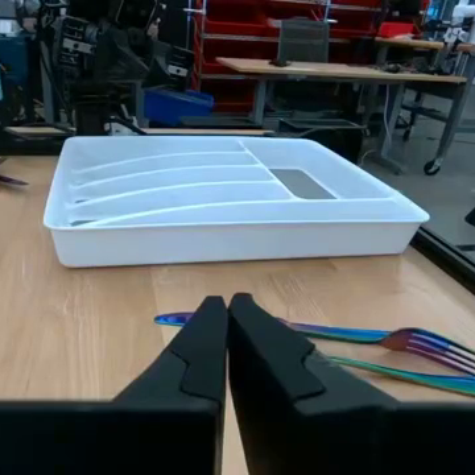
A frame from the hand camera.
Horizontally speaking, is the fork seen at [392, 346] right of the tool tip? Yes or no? Yes.
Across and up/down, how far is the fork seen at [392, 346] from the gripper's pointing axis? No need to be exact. 15 centimeters to the right; 14 centimeters down.
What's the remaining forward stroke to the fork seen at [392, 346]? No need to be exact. Approximately 19 centimeters.
